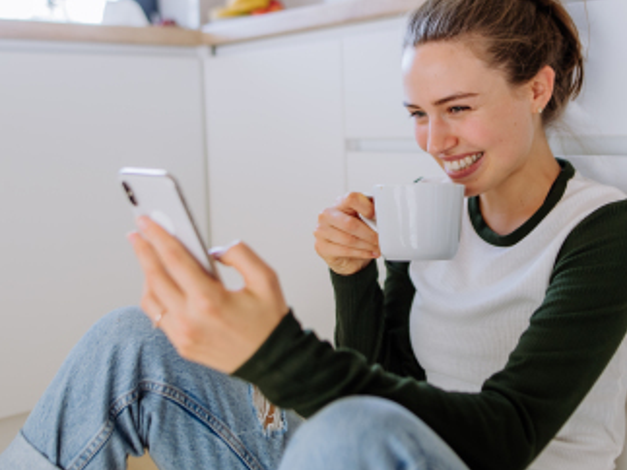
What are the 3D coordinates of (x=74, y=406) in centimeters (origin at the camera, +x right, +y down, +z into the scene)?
(-24, 18, 85)

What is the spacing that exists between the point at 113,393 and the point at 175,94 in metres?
1.01

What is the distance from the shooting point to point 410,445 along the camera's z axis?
1.81 feet

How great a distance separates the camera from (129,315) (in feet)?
2.89

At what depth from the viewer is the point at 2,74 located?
1.49 meters

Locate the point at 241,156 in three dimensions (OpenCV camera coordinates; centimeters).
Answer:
(-15, -17, 169)

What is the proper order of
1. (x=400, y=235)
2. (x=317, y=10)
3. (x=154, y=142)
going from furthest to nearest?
(x=154, y=142) → (x=317, y=10) → (x=400, y=235)

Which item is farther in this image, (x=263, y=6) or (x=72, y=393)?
(x=263, y=6)

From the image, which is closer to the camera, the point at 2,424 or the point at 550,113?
the point at 550,113

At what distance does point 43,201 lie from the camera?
61.1 inches

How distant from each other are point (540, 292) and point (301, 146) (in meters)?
0.78

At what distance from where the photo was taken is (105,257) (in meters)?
1.64

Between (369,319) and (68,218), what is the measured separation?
81 cm

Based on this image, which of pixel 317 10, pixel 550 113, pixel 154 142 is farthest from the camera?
pixel 154 142

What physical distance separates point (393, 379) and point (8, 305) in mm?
1069

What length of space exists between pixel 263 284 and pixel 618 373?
0.50 meters

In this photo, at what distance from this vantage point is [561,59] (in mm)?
937

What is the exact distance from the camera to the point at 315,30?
57.5 inches

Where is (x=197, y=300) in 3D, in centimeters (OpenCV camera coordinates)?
(-8, 5, 59)

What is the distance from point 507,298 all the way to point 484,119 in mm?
204

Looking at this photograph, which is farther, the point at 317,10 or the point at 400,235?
the point at 317,10

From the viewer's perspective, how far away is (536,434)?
2.15 ft

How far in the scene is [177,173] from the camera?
1.77m
